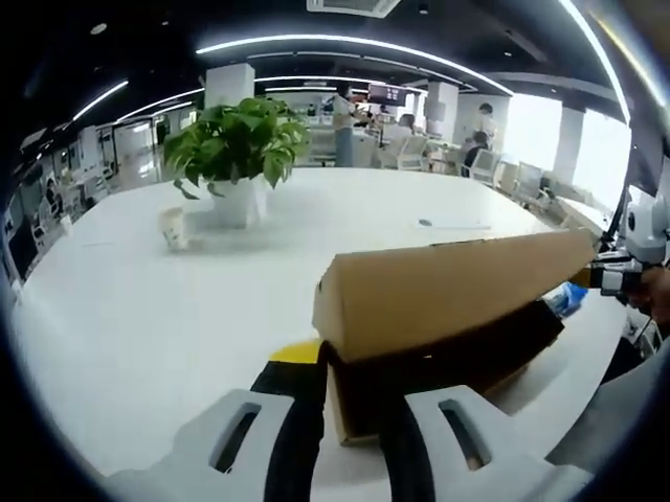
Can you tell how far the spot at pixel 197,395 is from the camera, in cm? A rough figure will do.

Approximately 17 cm

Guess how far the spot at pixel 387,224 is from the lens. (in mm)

Approximately 557 mm

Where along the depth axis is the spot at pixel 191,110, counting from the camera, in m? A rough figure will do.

Approximately 3.84 m

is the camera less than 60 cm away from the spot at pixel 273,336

Yes

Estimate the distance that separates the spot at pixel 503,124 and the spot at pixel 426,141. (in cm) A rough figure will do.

Approximately 361 cm

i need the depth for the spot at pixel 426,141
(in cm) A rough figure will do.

Approximately 267 cm

